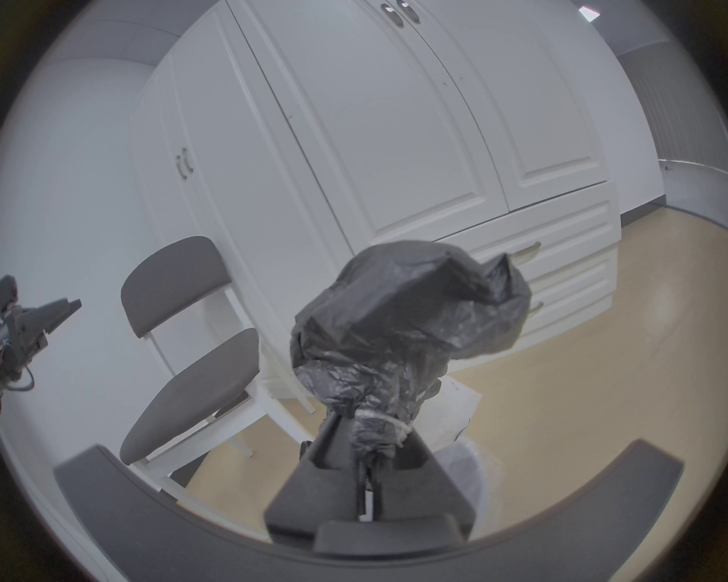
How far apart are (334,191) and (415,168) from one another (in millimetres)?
195

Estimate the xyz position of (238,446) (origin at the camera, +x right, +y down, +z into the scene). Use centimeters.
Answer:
(-48.6, 59.5, 54.8)

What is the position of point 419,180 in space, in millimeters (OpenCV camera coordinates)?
(123, -251, 399)

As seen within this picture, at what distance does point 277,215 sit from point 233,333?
0.526 meters

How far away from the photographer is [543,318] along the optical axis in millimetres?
462

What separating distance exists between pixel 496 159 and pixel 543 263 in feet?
0.923

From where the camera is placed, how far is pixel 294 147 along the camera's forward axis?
40.6cm

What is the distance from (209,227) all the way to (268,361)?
50.3 cm

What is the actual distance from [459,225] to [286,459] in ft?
2.944

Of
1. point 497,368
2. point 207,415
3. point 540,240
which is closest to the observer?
point 207,415

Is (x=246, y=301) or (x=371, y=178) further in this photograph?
(x=246, y=301)

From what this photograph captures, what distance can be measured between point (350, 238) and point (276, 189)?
0.240 m

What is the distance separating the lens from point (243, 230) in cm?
51.8

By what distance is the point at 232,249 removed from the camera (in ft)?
1.806

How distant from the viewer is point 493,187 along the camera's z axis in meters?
0.372

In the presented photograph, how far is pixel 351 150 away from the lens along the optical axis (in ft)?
1.296

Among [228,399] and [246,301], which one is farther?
[246,301]

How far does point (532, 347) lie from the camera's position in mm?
512

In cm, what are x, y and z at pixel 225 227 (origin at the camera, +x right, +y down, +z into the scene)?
(-44.1, -20.1, 52.5)

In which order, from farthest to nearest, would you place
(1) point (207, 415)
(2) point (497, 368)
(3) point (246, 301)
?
1. (3) point (246, 301)
2. (2) point (497, 368)
3. (1) point (207, 415)

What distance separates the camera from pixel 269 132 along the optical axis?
39.4 cm

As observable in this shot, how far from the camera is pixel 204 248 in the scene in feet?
1.656

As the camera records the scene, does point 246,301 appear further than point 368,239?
Yes
